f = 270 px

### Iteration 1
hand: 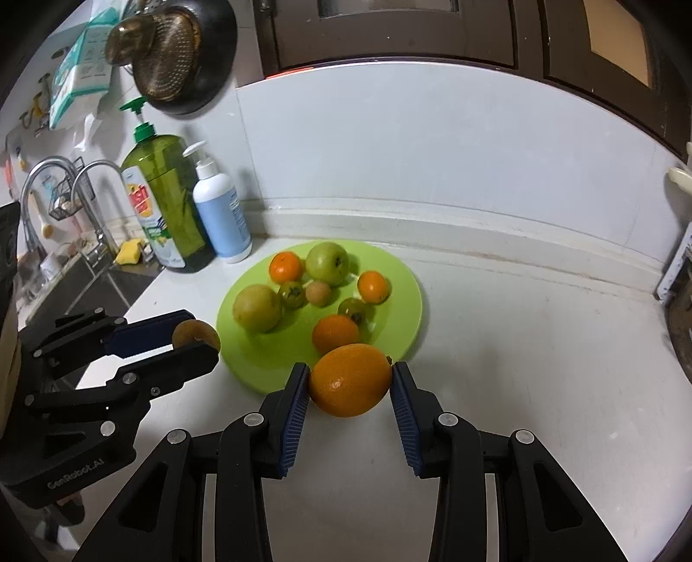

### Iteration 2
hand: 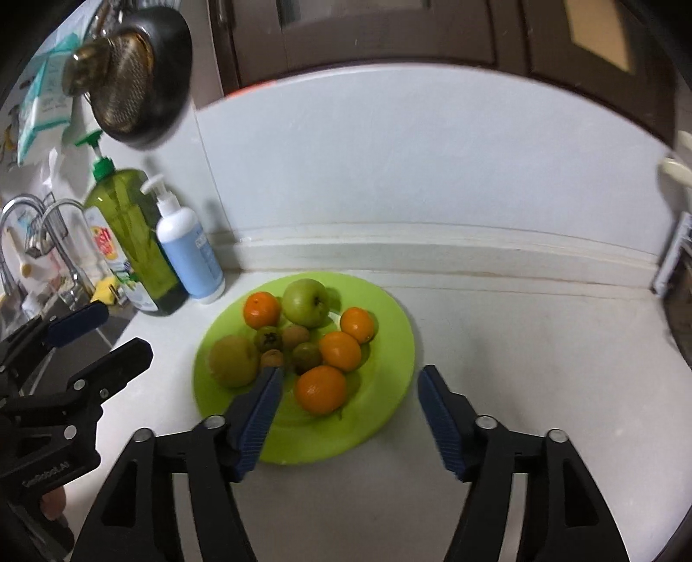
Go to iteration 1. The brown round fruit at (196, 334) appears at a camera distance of 12.1 cm.
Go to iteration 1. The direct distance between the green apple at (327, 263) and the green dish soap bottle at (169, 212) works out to 24.2 cm.
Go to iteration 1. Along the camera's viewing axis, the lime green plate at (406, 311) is 25.5 cm out.
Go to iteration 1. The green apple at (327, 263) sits 28.0 cm from the camera.
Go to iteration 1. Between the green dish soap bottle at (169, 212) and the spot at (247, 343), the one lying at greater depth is the green dish soap bottle at (169, 212).
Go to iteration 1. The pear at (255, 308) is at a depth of 24.1 cm.
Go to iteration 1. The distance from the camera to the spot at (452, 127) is 24.2 cm.
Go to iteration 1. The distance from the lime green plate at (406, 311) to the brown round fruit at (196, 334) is 19.0 cm.
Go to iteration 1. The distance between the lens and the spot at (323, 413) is 20.7 cm.
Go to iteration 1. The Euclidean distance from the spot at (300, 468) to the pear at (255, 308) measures 14.9 cm.
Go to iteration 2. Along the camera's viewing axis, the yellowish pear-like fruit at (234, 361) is 20.8 cm out.
